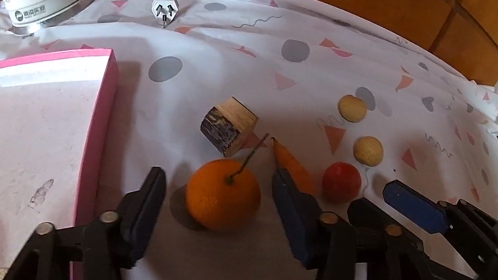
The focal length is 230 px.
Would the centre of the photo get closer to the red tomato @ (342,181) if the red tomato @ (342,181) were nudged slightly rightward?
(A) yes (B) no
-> (B) no
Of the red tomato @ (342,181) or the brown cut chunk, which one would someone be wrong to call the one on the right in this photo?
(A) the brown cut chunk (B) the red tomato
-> (A) the brown cut chunk
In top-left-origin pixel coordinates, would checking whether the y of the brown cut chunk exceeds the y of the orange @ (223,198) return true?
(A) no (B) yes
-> (A) no
